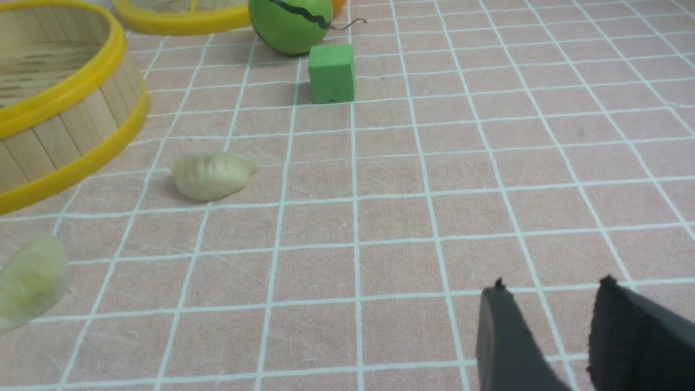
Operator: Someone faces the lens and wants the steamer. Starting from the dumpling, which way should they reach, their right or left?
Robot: right
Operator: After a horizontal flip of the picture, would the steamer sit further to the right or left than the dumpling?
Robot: right
